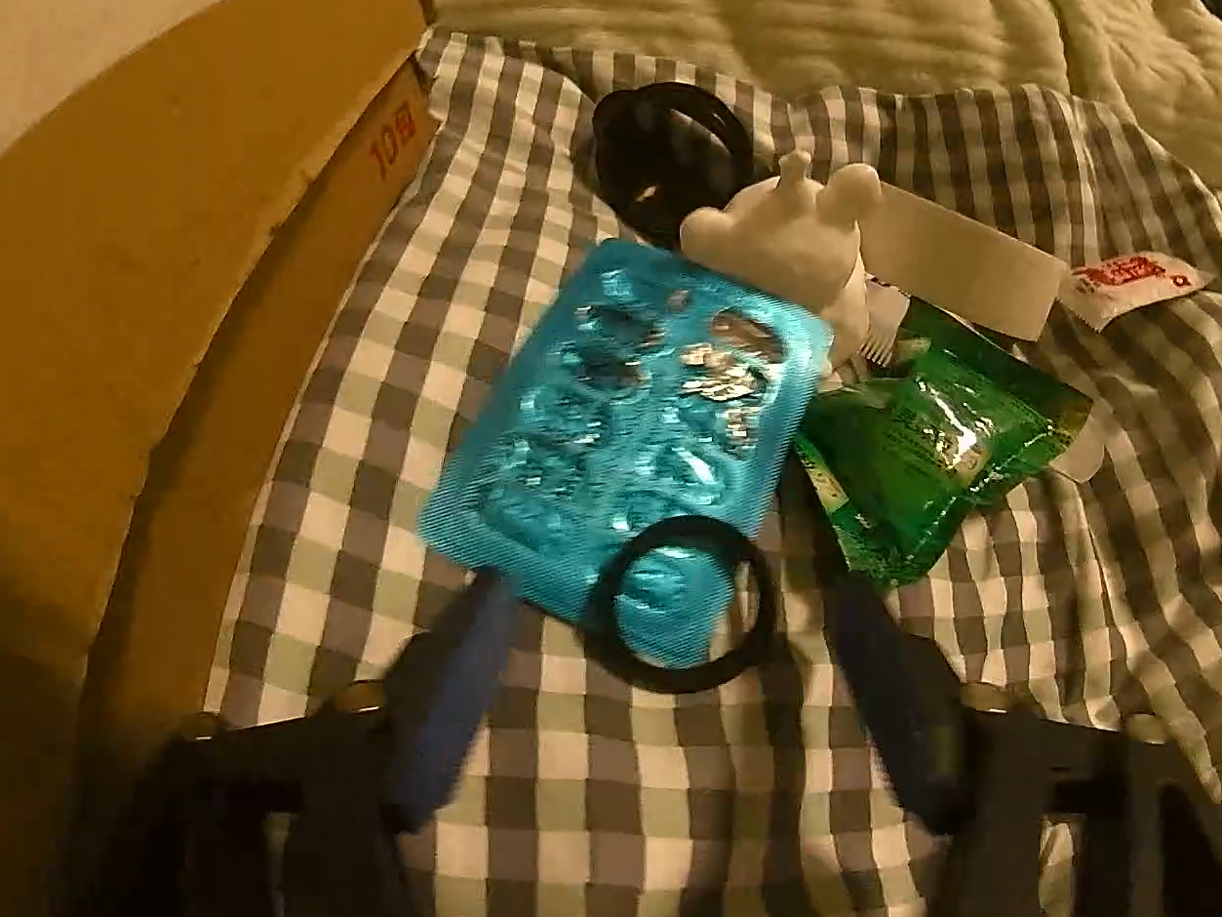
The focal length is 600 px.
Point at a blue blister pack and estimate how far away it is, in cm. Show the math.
Pixel: (627, 431)
Edges: (494, 384), (768, 510)
Size in pixels = √((768 − 494)² + (510 − 384)²) = 302 px
True size ≈ 6.9 cm
Depth = focal length × true size / size in pixels = 600 × 6.9 / 302 = 13.7 cm
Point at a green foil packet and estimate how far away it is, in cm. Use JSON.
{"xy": [930, 442], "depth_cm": 13.9}
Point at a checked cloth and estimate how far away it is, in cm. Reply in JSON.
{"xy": [599, 781], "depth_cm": 9.3}
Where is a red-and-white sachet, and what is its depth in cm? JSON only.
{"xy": [1134, 282], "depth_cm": 17.4}
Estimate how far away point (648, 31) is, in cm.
22.8
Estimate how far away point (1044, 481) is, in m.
0.156
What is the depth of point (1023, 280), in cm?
16.1
